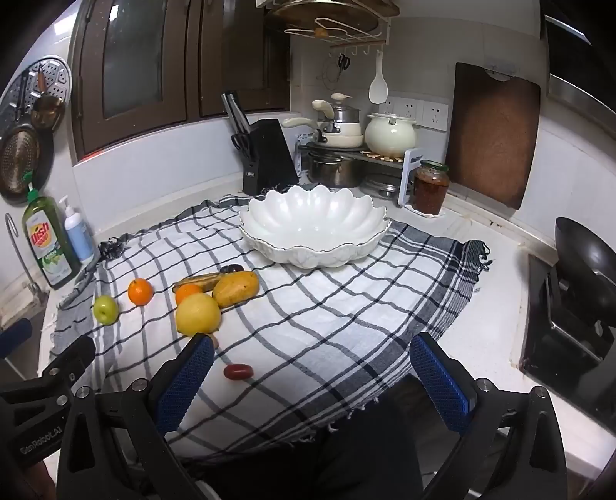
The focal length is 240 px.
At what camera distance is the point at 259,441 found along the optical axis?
0.212 m

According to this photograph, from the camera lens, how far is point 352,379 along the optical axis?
0.905ft

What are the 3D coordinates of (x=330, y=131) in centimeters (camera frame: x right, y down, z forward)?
(5.9, -42.0, 66.6)

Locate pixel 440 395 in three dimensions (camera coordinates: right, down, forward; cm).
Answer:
(4.9, 5.0, 7.1)

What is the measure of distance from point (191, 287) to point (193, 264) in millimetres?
119

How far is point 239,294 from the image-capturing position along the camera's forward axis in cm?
32.5

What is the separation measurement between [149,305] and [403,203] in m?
0.654

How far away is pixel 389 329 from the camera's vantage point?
30.3 centimetres

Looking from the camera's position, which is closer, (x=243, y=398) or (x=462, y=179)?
(x=243, y=398)

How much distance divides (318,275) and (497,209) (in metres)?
0.617

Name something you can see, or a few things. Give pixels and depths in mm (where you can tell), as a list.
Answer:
- checked cloth (327,308): 335 mm
- large lemon (197,314): 263 mm
- red date (238,371): 236 mm
- green apple (105,310)
- wok (585,254)
- mango (236,289): 324 mm

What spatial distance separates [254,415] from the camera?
227 millimetres

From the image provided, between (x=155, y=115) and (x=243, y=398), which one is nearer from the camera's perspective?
(x=243, y=398)

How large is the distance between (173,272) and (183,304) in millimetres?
162

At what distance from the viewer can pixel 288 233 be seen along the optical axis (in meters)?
0.498

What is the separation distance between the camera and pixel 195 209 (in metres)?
0.601

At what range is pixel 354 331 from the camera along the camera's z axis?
0.304m

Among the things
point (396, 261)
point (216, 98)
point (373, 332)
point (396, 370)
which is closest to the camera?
point (396, 370)
